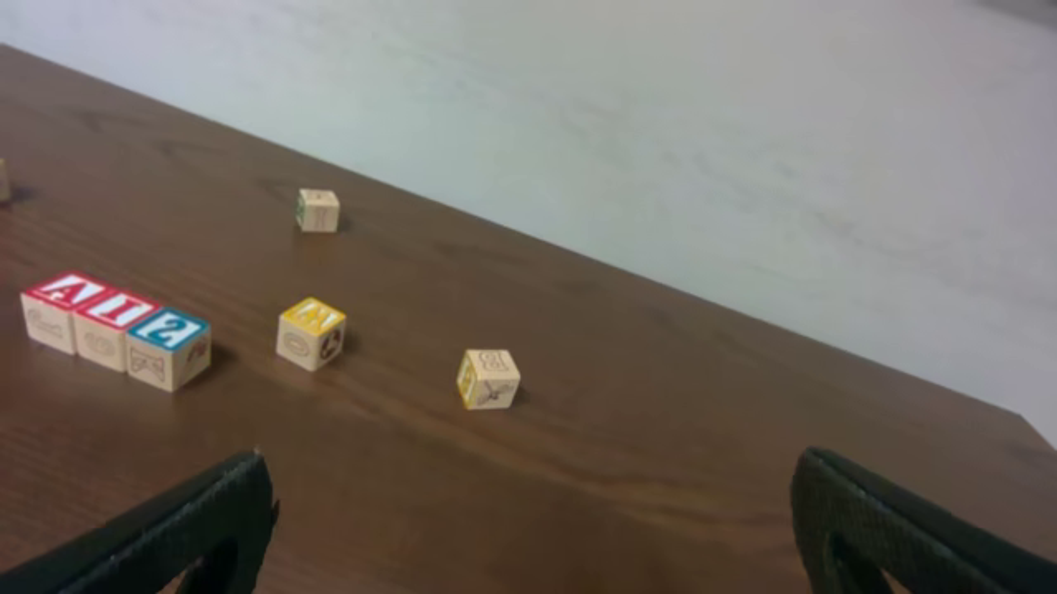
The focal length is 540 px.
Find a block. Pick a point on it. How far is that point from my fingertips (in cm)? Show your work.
Where the fingertips would meet: pixel (522, 491), depth ≈ 9.5 cm
Block: pixel (309, 340), depth ≈ 33.1 cm
Forward = object depth - fingertip depth = 33.1 - 9.5 = 23.6 cm
Right of the fingertips ≈ -13.2 cm
Down from the fingertips ≈ -0.6 cm
Straight-line distance = sqrt(forward^2 + right^2 + down^2) = sqrt(23.6^2 + (-13.2)^2 + (-0.6)^2) = 27.0 cm
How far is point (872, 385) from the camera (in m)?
0.580
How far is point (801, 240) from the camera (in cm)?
59.1
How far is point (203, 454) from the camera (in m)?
0.270
